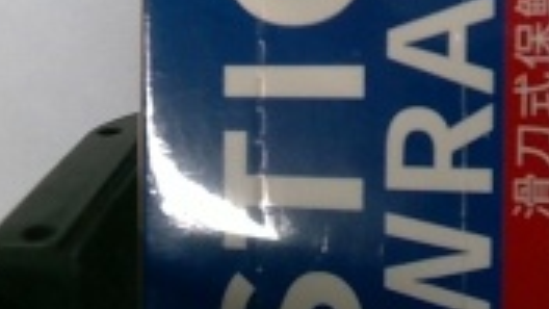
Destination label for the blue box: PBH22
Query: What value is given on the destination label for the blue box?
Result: The destination label gives the value PBH22.
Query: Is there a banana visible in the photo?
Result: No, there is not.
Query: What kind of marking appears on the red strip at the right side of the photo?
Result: The red strip is marked with pale Chinese characters.
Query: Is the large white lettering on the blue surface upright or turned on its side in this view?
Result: The large white lettering is turned on its side.
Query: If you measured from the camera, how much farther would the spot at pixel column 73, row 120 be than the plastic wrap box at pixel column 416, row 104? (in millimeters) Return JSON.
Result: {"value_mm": 68}
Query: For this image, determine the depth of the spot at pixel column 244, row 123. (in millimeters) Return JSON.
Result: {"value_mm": 66}
